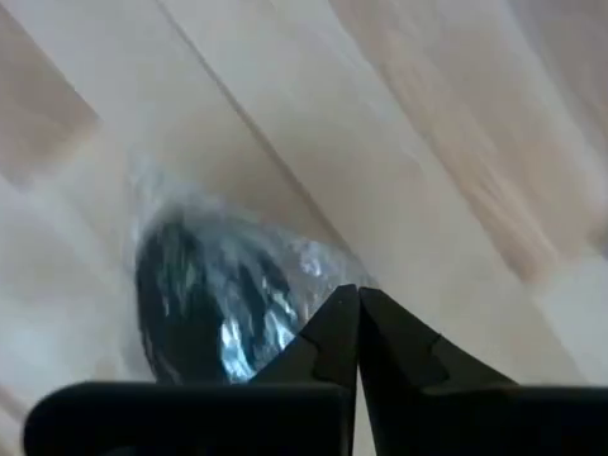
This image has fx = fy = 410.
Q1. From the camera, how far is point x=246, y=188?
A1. It's roughly 15.4 cm from the lens.

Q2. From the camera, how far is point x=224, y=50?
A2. It's roughly 14.1 cm from the lens.

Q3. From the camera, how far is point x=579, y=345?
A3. It's roughly 15.8 cm from the lens.

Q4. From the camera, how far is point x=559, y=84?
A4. It's roughly 13.2 cm from the lens.

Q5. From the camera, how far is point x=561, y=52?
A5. It's roughly 12.9 cm from the lens.

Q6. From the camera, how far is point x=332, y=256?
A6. It's roughly 15.8 cm from the lens.

